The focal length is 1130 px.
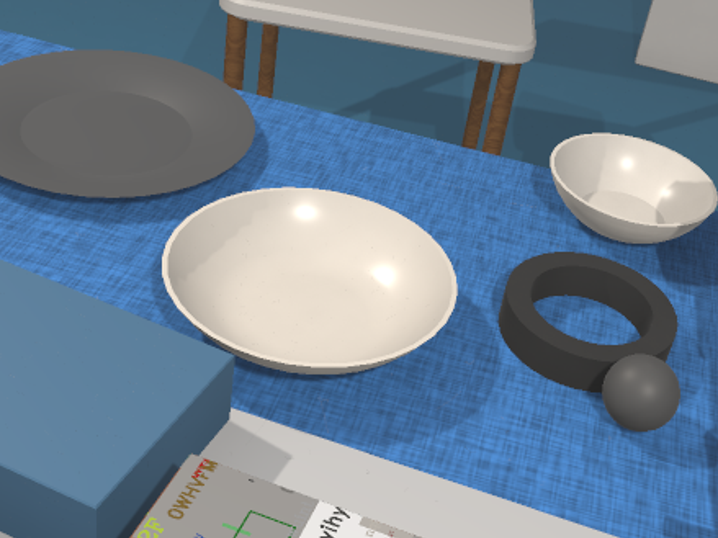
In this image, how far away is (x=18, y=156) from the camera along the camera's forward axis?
754 mm

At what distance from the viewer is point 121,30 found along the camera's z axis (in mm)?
2415

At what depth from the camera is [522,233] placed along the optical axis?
2.546 ft

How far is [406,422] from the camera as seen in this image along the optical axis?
0.61m

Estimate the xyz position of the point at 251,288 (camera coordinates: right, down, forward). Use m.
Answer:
(-0.064, 0.012, 0.683)

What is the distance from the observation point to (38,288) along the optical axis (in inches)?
23.29

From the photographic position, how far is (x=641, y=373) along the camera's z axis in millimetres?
606

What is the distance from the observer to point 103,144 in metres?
0.79

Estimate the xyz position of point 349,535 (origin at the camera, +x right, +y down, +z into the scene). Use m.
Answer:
(-0.004, 0.109, 0.469)

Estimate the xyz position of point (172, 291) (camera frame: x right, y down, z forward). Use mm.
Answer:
(-100, 12, 620)

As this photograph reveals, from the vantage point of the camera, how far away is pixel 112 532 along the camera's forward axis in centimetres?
50.8

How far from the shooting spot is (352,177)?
2.641ft
